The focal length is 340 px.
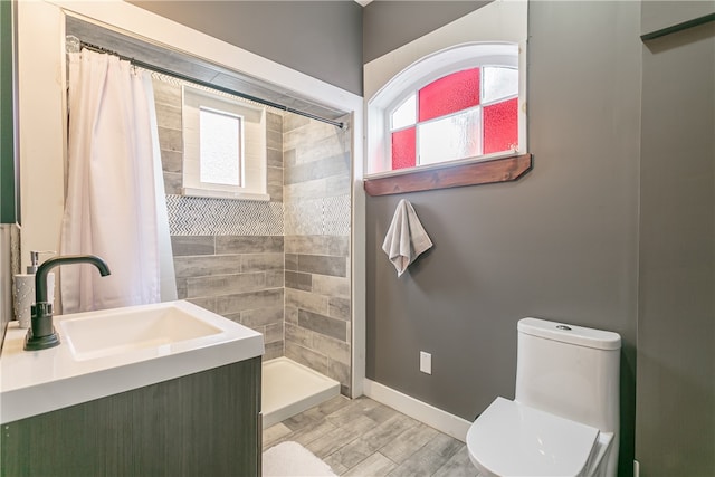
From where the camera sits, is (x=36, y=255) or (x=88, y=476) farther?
(x=36, y=255)

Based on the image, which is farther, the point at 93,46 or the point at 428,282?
the point at 428,282

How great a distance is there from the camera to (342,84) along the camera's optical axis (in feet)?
7.48

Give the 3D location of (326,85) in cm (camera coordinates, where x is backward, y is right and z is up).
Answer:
(-218, -20, 99)

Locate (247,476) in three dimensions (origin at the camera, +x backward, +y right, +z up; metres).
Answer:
(-0.98, -0.32, -0.69)

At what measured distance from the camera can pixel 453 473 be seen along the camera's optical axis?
166cm

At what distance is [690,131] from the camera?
1.19 m

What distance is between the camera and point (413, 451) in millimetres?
1821

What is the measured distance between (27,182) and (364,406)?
7.03 feet

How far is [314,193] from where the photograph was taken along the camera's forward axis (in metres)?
2.71

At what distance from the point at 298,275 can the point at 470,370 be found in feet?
5.15

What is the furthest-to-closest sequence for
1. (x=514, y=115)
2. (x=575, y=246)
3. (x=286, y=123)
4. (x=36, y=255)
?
1. (x=286, y=123)
2. (x=514, y=115)
3. (x=575, y=246)
4. (x=36, y=255)

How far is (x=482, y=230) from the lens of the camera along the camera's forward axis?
1821 mm

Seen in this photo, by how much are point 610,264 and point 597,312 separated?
217mm

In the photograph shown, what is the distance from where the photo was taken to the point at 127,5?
4.72 ft

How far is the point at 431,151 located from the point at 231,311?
6.51 ft

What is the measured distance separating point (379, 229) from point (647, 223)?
56.2 inches

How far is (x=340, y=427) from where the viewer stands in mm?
2061

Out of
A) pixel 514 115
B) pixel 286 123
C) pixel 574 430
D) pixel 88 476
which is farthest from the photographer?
pixel 286 123

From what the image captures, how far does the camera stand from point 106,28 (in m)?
1.40

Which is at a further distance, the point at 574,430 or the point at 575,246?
the point at 575,246

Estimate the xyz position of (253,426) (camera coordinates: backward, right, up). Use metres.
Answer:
(-0.99, -0.31, -0.55)

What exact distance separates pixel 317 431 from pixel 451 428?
31.3 inches
